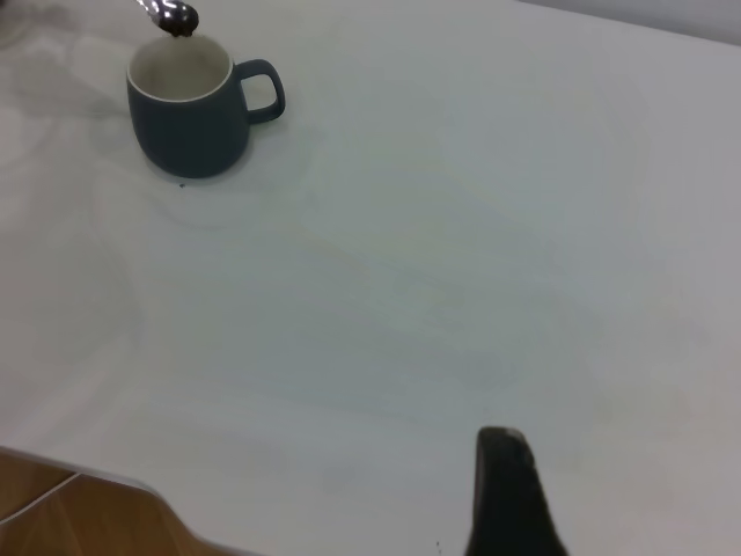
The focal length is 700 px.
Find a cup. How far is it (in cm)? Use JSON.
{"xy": [185, 127], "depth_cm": 54.1}
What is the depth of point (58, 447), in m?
0.473
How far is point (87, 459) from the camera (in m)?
0.470
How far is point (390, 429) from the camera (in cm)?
48.8
